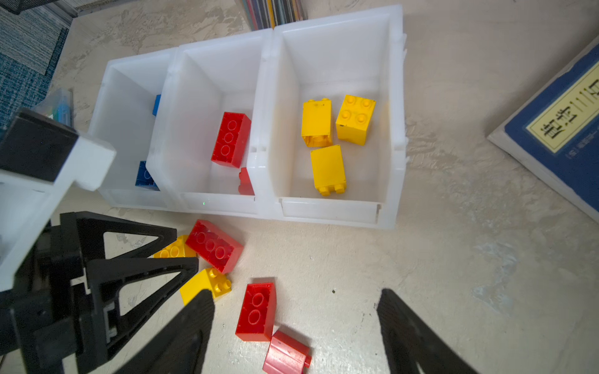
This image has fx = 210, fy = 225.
Would moving the yellow square brick seen at (356, 111) rightward in the camera view bring it horizontally closer to the small blue lego seen at (144, 181)? no
If the small blue lego seen at (144, 181) were pushed sideways toward the image's middle, would it go left or right? right
Dragging a cursor across the photo from the right edge to the left edge, which would it pass first, the red oblong lego seen at (215, 246) or the yellow square brick seen at (356, 111)? the yellow square brick
